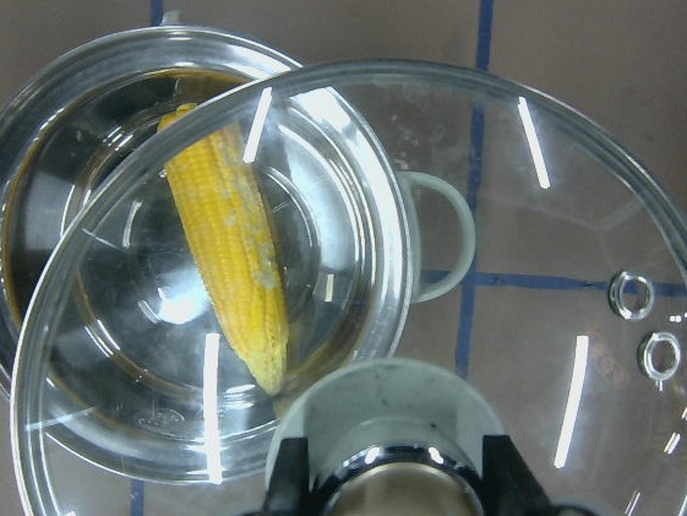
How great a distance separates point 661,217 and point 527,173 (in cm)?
24.2

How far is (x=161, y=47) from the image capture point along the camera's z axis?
29.3 cm

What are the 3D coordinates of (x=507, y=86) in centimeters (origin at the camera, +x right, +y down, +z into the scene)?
(5.3, -5.6, 18.2)

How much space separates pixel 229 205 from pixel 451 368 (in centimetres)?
21.2

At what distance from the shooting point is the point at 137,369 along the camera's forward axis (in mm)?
318

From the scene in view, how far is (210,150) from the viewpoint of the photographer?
330mm

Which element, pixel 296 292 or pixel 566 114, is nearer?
pixel 566 114

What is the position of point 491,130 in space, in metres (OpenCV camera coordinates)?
(0.109, -0.094, 0.415)

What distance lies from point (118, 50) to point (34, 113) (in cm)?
5.5

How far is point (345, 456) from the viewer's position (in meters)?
0.14

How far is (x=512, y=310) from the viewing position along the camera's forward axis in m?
0.43

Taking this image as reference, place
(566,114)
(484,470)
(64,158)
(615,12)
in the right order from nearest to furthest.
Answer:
(484,470) → (566,114) → (64,158) → (615,12)

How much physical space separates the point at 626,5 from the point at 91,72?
0.37 metres

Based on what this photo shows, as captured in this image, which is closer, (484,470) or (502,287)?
(484,470)

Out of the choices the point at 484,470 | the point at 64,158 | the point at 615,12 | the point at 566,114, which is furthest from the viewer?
the point at 615,12

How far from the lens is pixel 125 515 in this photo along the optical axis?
0.40 metres

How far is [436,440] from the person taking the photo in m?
0.14

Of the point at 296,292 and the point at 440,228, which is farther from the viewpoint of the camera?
the point at 440,228

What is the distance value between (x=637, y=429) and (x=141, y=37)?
436 millimetres

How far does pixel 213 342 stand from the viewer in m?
0.34

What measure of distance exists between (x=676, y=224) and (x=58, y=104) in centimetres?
29.3

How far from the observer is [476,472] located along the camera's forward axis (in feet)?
0.45

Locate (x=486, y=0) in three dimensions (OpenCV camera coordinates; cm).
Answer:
(10.5, -18.9, 41.3)
